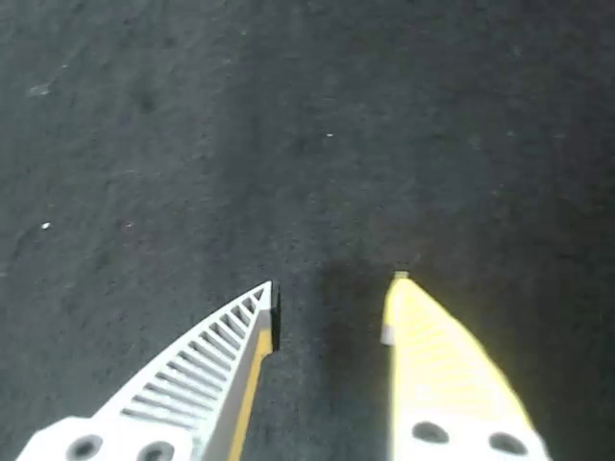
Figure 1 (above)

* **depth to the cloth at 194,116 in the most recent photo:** 206 mm
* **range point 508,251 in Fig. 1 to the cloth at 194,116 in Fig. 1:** 148 mm
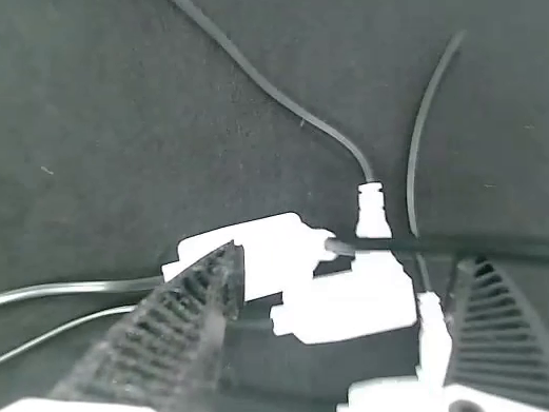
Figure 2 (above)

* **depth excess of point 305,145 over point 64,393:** 138 mm
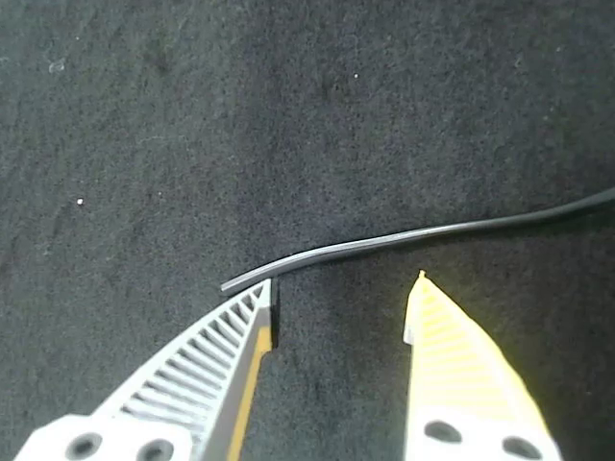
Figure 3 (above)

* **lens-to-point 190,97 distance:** 212 mm
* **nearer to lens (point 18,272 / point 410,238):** point 410,238
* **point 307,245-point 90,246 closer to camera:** point 307,245
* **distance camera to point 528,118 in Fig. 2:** 243 mm
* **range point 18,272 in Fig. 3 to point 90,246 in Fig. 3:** 58 mm
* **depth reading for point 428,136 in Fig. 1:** 169 mm
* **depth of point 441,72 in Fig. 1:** 172 mm
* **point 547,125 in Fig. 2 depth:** 245 mm
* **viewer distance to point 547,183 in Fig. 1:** 153 mm
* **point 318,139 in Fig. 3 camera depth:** 184 mm
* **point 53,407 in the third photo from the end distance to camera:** 201 mm
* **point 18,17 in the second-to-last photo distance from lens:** 207 mm
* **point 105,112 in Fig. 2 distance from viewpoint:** 210 mm
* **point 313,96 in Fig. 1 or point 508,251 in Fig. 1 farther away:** point 313,96 in Fig. 1
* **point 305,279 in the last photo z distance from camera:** 180 mm
